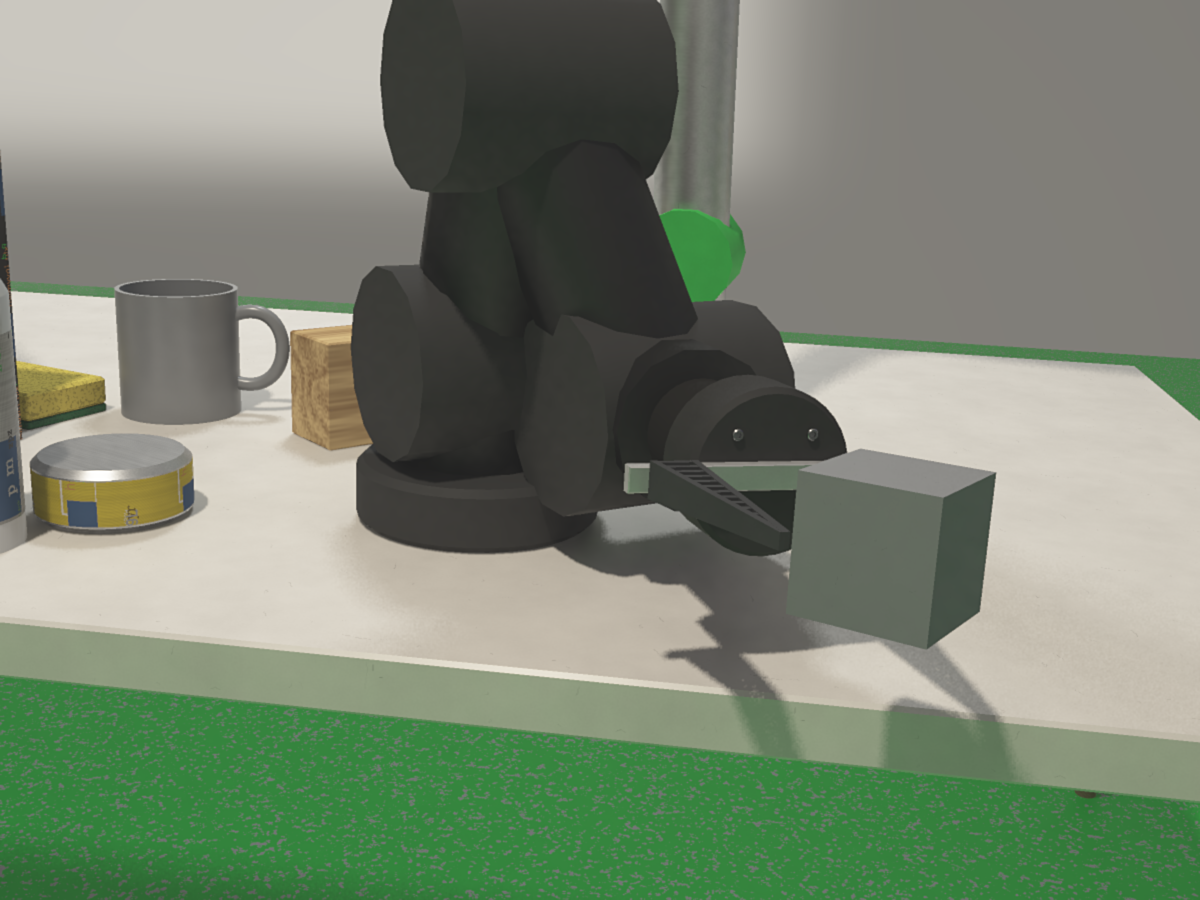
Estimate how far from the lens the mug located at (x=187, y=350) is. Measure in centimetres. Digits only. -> 92.6
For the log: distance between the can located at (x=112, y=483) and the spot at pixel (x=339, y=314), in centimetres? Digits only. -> 69.2
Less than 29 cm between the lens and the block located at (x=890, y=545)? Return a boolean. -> false
